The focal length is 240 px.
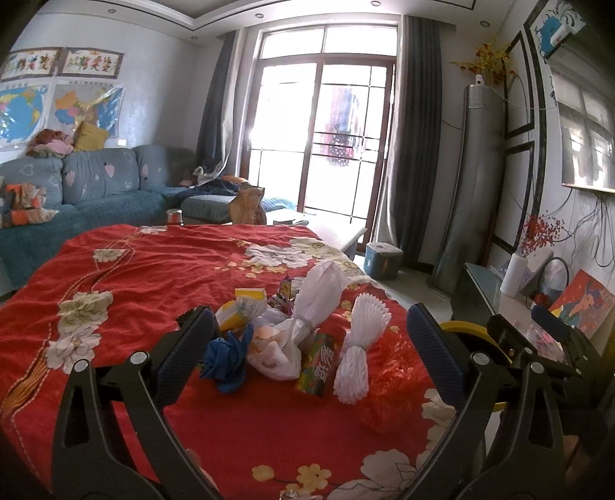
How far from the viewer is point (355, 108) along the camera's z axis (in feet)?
7.17

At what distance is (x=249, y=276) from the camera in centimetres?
45.6

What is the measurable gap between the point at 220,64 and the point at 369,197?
245.8 cm

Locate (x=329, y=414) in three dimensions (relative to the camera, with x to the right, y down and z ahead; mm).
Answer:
(23, 171, 194)

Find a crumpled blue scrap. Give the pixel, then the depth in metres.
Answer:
(225, 357), 0.203 metres

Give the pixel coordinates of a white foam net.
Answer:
[361,346]

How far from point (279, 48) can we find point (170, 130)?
179.5cm

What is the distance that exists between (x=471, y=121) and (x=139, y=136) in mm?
3487

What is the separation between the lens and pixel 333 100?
2238 mm

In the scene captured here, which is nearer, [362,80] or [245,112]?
[362,80]

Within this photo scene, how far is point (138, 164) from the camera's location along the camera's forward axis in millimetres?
2046

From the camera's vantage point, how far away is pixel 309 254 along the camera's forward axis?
0.63 meters

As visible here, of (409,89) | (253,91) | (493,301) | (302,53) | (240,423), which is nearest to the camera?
(240,423)

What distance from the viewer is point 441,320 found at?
1.34 metres

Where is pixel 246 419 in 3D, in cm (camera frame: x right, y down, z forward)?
(-5.8, 16.7, 17.6)

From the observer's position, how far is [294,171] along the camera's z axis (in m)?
2.60

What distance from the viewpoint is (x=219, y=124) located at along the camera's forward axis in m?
2.33

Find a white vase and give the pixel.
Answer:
(513, 275)

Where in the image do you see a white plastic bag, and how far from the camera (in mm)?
(307, 307), 280 mm

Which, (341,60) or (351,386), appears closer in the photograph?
(351,386)

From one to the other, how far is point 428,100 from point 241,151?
2.15 metres

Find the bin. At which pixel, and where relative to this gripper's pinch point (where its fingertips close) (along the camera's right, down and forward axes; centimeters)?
(465, 329), offset (38.6, 17.0, 32.7)

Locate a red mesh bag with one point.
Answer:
[392, 381]
